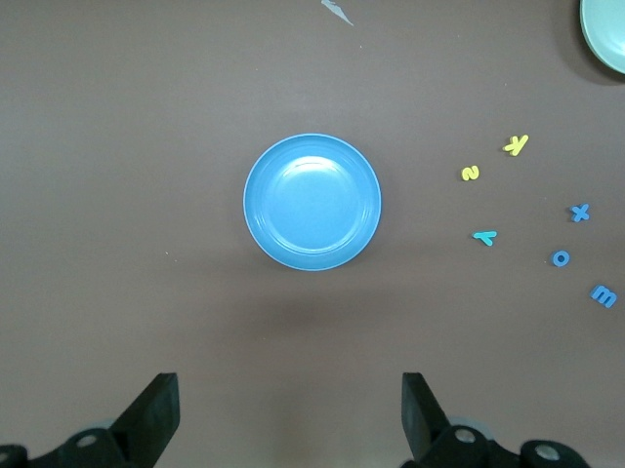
How far must you still advance to be level with the blue plate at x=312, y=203?
405 mm

Is the blue plate within 50 mm of the gripper's line of approach?
nope

